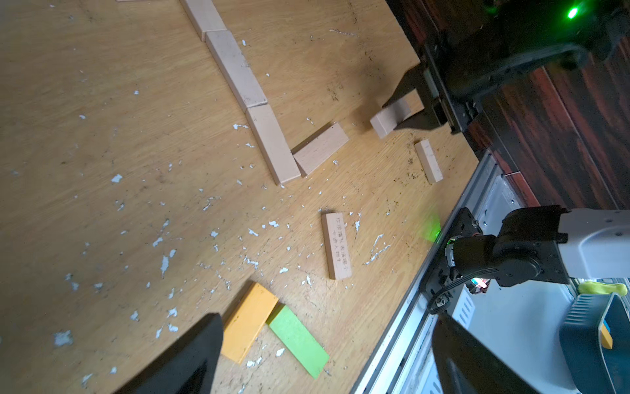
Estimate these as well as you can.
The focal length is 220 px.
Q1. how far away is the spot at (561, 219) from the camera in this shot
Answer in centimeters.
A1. 26.1

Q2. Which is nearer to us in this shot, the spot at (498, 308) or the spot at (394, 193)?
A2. spot at (394, 193)

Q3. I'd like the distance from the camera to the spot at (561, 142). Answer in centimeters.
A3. 44.6

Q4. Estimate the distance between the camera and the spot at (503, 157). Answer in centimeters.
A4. 53.1

